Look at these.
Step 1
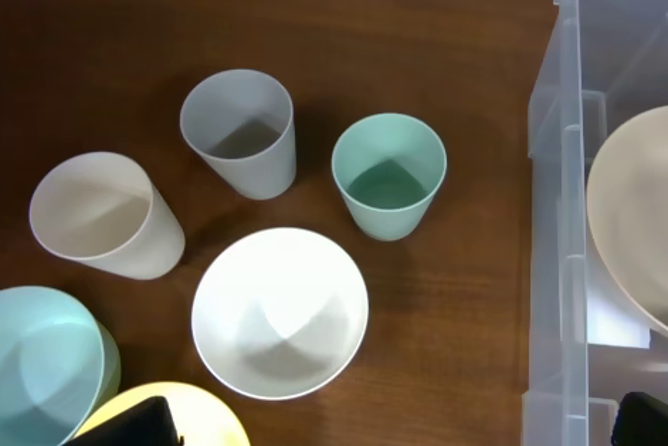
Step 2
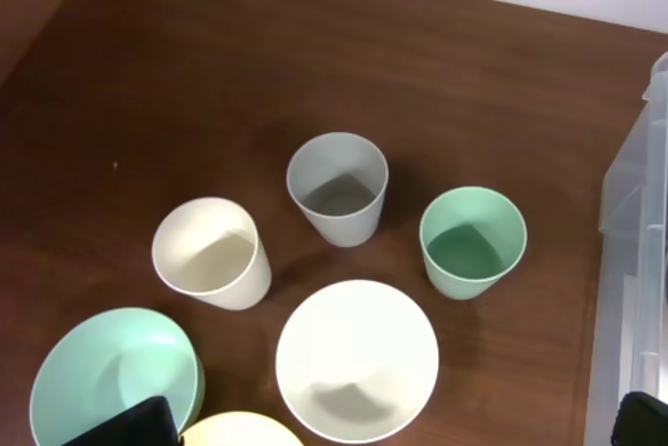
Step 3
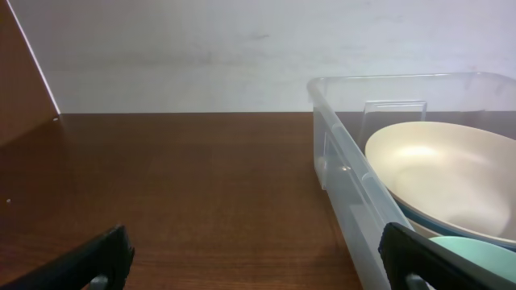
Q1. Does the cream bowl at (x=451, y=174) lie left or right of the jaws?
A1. Right.

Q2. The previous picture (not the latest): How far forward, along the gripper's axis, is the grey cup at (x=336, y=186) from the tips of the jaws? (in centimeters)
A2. ~33.6cm.

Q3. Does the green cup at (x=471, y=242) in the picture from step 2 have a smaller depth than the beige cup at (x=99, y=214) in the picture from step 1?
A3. No.

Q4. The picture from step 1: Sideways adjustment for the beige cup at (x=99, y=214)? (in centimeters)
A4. Left: 22.4cm.

